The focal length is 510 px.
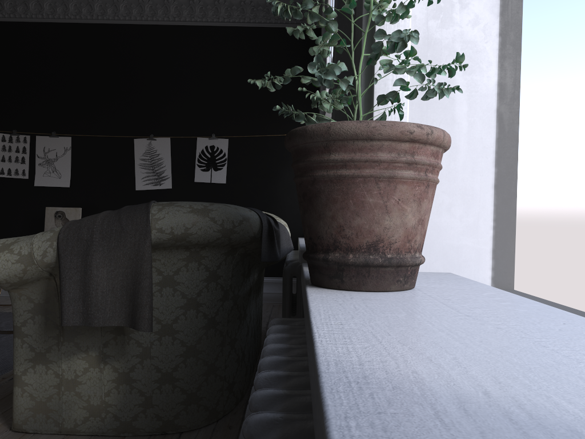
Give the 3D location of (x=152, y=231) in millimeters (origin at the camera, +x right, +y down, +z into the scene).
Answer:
(-613, 7, 2214)

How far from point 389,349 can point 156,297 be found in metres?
2.01

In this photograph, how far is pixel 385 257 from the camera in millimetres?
1037

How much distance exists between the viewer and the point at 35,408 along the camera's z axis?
7.96ft

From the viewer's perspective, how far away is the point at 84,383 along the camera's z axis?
95.0 inches

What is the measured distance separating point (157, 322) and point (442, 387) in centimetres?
215

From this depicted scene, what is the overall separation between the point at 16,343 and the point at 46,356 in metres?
0.16

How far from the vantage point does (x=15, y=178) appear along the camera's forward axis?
652 cm

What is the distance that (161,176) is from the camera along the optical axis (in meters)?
6.50

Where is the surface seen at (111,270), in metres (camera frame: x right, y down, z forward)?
(-0.79, 0.18, 2.20)

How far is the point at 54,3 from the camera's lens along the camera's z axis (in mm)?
6431

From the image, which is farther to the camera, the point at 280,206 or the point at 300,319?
the point at 280,206

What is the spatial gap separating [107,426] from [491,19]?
2337 mm

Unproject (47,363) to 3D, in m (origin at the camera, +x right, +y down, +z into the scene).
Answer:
(-1.17, 0.64, 2.42)

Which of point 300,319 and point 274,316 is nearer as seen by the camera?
point 300,319

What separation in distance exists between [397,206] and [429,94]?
26 centimetres

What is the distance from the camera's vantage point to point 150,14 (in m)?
6.44

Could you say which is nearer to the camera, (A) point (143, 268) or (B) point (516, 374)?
(B) point (516, 374)

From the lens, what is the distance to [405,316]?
78cm

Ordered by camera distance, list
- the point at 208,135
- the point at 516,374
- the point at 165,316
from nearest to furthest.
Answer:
the point at 516,374, the point at 165,316, the point at 208,135

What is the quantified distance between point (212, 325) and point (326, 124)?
1777mm

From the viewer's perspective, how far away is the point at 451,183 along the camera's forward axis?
4.98ft

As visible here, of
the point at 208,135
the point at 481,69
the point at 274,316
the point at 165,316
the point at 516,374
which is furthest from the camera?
the point at 208,135
